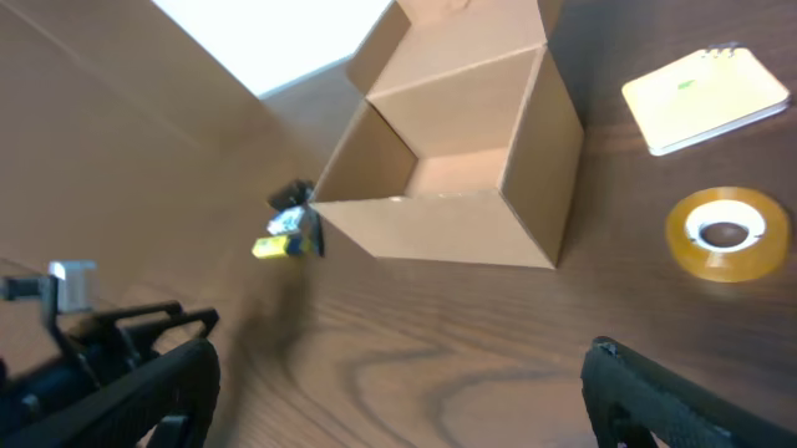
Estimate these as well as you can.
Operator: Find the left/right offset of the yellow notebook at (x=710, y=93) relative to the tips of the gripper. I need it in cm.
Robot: right by 22.5
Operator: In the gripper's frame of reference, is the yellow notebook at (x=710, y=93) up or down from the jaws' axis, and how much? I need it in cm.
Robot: up by 3.6
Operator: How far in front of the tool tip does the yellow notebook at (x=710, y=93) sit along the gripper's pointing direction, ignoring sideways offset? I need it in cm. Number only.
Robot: 23.0
